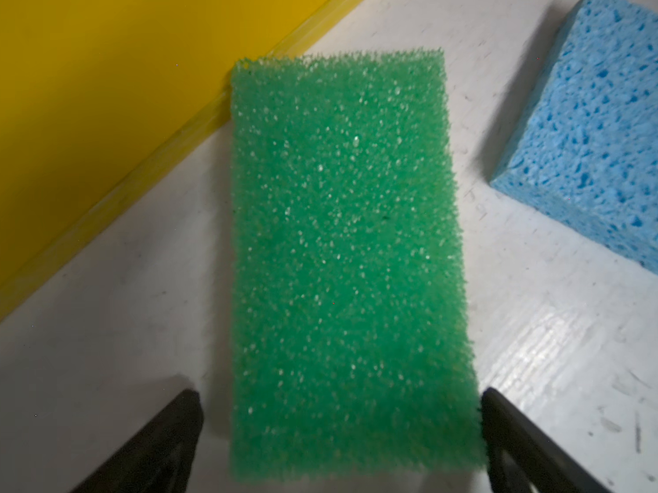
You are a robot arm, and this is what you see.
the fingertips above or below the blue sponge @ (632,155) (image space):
Below.
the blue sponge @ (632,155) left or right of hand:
Right.
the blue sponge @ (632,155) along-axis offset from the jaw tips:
3.3 cm.
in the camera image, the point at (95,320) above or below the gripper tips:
Above.
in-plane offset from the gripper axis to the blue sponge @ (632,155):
Right by 9.7 cm; up by 6.6 cm.
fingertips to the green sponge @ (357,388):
1.7 cm.
